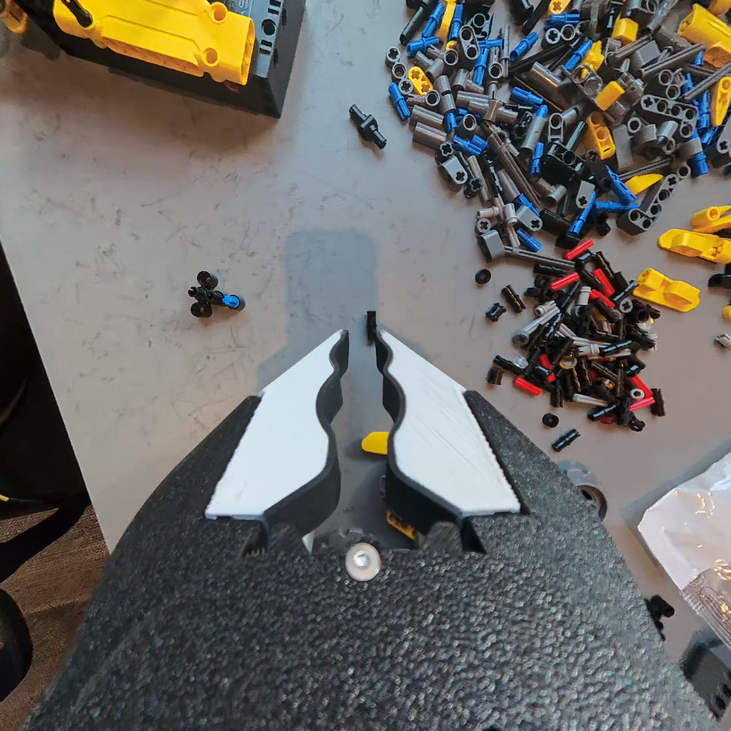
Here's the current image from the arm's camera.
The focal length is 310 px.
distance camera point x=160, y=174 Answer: approx. 15.6 cm
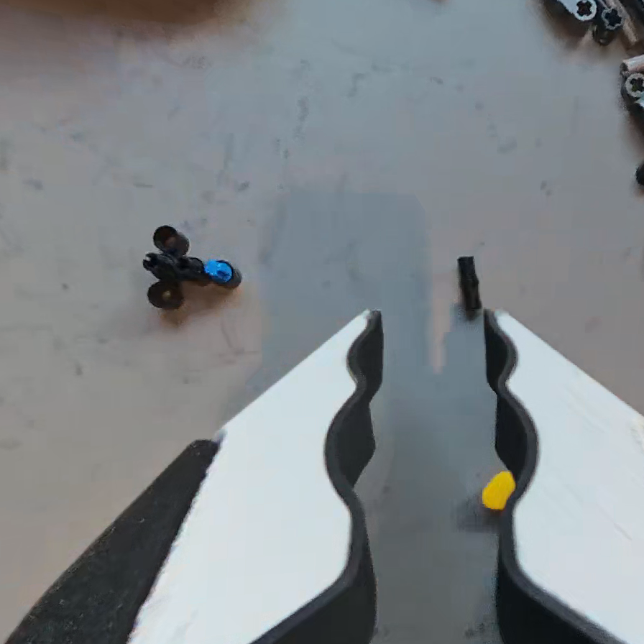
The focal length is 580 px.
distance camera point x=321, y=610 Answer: approx. 6.6 cm
